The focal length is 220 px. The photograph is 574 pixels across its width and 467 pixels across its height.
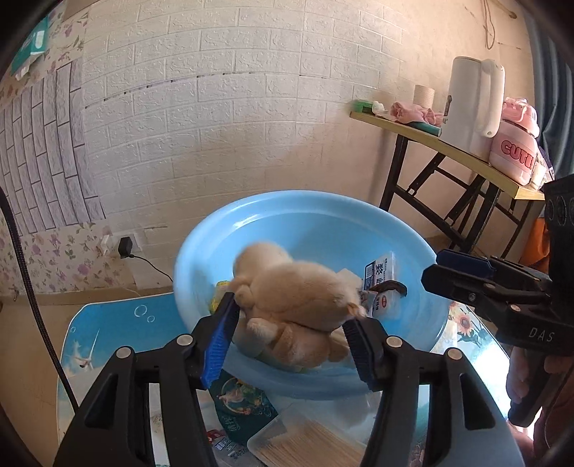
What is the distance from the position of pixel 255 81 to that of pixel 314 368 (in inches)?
26.14

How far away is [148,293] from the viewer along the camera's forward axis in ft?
2.729

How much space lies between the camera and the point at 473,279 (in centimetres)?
9.8

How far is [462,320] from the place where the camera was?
0.229 m

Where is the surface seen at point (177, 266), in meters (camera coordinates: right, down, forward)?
(-0.092, 0.021, 0.165)

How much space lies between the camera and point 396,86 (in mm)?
603

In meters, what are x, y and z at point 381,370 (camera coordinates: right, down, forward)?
(0.033, 0.046, 0.064)

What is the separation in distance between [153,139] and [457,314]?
805mm

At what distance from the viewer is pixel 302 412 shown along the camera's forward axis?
15.3 cm

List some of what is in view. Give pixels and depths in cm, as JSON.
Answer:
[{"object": "folding side table", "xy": [448, 147], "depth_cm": 33.3}, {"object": "beige plush toy", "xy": [298, 295], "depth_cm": 10.3}, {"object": "green packet", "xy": [240, 399], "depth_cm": 15.2}, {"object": "light blue basin", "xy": [323, 230], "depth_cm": 29.9}]

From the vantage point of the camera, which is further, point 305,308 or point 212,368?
point 305,308

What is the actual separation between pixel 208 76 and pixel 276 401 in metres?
0.696

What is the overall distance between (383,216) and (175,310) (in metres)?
0.285

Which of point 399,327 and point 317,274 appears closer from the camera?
point 317,274

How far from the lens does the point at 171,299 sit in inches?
9.79

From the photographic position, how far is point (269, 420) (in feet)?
0.473

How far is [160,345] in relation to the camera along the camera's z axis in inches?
7.65

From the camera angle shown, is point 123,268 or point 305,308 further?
point 123,268
